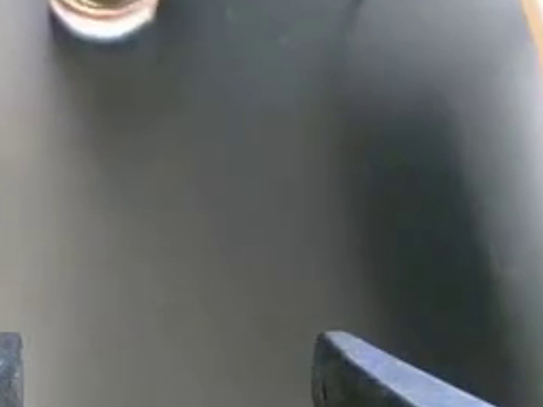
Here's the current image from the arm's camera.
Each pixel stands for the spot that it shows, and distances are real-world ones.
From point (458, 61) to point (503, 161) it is 9 cm.
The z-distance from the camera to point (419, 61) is 57 cm.
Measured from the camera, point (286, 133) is 52 cm away.
